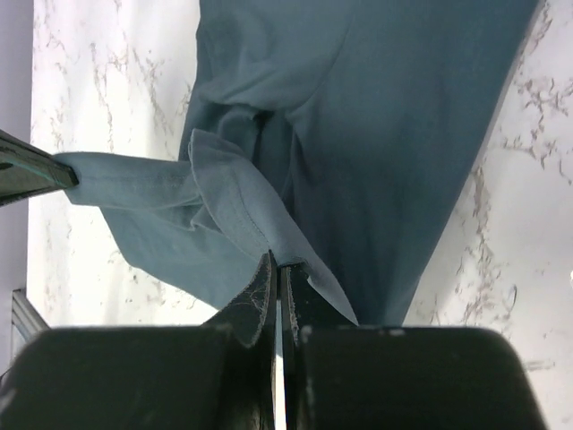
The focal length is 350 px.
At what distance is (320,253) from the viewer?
0.246 metres

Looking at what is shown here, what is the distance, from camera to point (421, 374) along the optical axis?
31 millimetres

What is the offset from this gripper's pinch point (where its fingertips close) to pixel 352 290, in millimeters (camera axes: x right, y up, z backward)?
(48, -30, -88)

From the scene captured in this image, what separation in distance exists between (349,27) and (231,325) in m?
0.205

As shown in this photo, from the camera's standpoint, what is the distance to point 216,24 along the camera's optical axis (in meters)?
0.279

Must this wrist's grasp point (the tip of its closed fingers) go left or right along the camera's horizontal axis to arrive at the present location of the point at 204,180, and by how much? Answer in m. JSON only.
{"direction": "left", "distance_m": 0.041}

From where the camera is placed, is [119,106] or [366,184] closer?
[366,184]

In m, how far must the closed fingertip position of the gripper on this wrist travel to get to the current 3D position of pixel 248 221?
0.029

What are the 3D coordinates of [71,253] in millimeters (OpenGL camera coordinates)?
(-326, -58, -529)

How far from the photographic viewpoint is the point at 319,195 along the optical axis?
24.7 centimetres

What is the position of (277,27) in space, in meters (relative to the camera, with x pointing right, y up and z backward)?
(-0.005, 0.135, -0.249)

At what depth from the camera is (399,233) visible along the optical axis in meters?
0.218

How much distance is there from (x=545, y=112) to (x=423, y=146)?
60mm

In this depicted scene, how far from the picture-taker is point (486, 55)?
183 mm

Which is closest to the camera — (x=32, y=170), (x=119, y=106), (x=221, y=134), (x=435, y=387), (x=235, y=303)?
(x=435, y=387)

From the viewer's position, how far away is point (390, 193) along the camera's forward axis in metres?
0.219

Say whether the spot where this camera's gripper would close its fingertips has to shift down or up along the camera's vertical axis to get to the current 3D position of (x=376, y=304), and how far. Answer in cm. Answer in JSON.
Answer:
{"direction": "down", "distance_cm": 3.7}

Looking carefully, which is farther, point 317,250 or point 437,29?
point 317,250

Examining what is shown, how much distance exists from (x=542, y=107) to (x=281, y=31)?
6.67 inches

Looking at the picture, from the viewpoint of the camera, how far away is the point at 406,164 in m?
0.212

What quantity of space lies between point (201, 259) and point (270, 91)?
0.470 feet

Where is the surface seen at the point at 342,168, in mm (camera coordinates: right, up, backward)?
(39, 32, -235)

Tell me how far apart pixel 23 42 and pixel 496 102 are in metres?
0.699

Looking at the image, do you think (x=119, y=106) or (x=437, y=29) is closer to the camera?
(x=437, y=29)

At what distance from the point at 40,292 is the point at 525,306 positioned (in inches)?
28.35

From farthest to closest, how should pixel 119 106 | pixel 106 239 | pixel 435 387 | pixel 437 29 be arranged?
pixel 106 239
pixel 119 106
pixel 437 29
pixel 435 387

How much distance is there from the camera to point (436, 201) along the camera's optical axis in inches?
8.05
